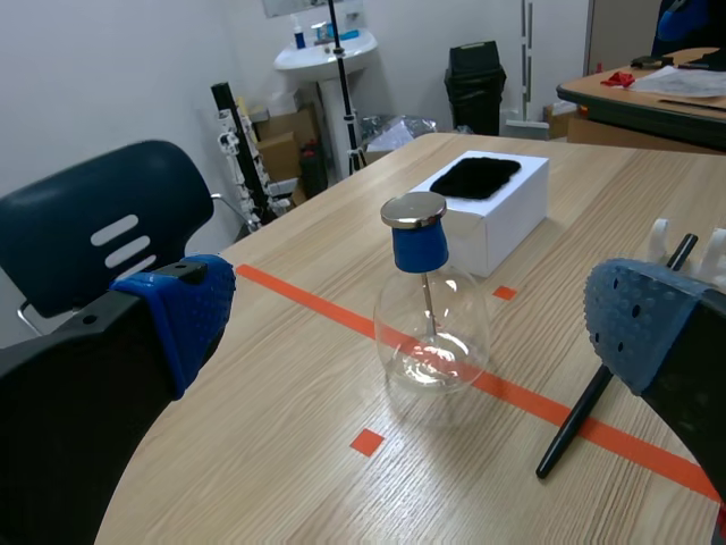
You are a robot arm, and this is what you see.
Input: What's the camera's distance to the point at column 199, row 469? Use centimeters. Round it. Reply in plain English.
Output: From where the picture was taken, the point at column 199, row 469 is about 35 centimeters away.
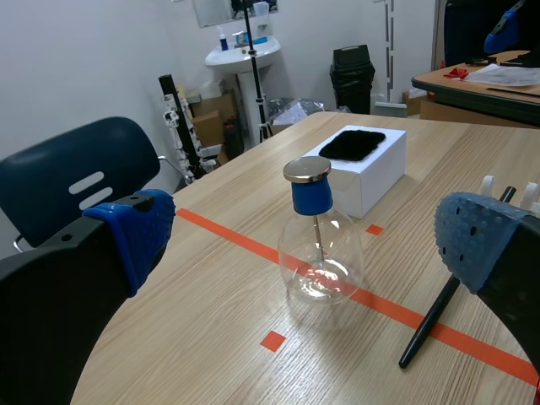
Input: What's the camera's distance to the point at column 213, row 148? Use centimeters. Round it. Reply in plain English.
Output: From where the picture was taken, the point at column 213, row 148 is about 249 centimeters away.
